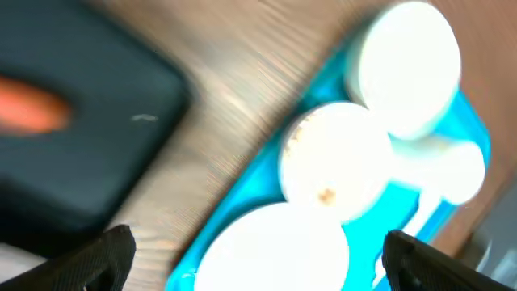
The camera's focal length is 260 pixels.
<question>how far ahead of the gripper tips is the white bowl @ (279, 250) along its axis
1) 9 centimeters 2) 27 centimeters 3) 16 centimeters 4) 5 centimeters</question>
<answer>3</answer>
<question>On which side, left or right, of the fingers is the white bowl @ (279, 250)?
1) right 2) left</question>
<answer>1</answer>
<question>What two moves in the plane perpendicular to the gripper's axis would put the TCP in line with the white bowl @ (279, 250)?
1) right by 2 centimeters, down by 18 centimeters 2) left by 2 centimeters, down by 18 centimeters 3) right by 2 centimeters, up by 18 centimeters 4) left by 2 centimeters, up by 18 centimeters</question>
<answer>1</answer>
